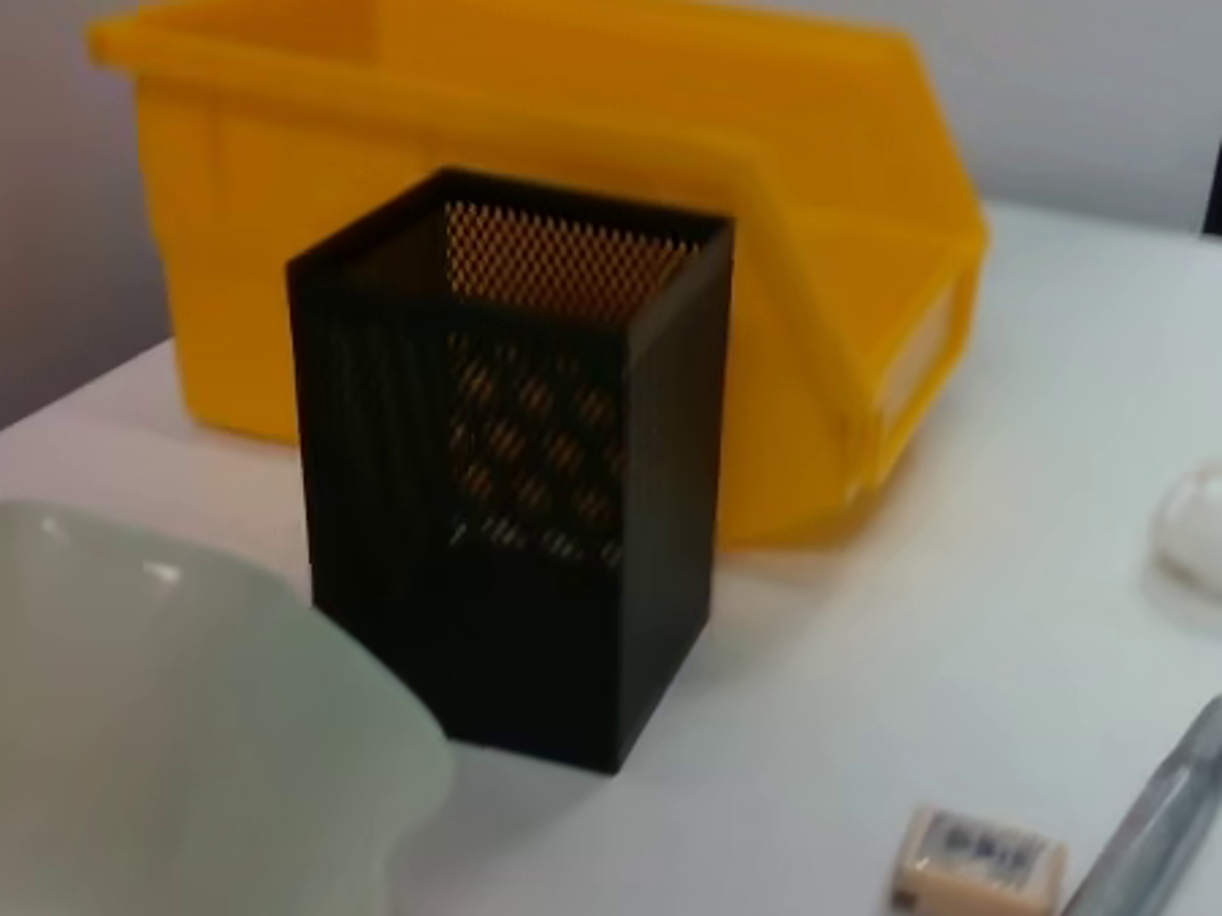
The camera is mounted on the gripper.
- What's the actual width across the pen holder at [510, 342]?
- 9.5 cm.
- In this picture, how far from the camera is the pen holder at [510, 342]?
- 31.4 cm.
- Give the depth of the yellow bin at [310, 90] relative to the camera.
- 40.9 cm.
